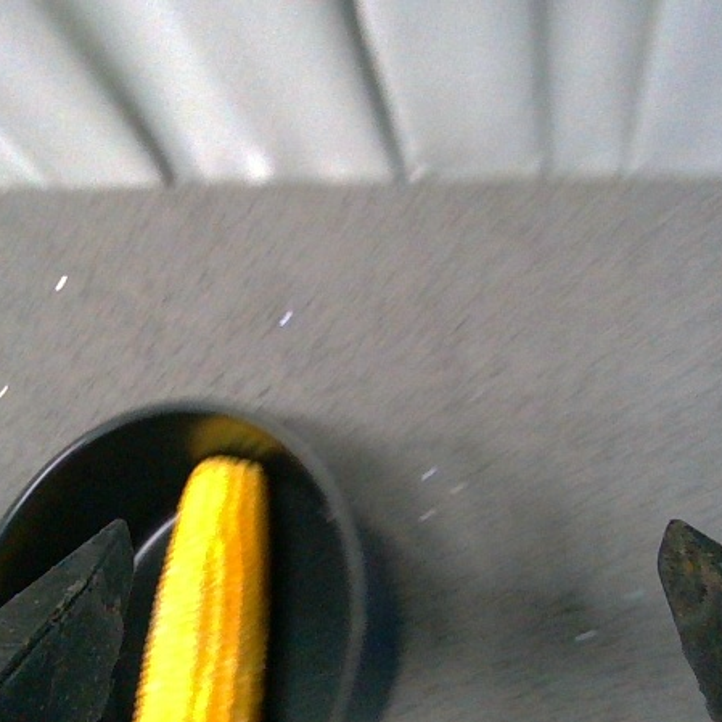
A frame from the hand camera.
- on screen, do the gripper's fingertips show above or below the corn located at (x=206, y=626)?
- The gripper's fingertips appear above the corn located at (x=206, y=626) in the image.
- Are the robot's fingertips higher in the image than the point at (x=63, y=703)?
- Yes.
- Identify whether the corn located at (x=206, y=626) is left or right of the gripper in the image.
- Left, no doubt.
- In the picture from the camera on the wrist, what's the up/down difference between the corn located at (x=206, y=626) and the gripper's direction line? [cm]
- Just 15.6 cm down.
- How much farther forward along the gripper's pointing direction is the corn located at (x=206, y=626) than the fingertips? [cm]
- Around 11.3 cm forward.
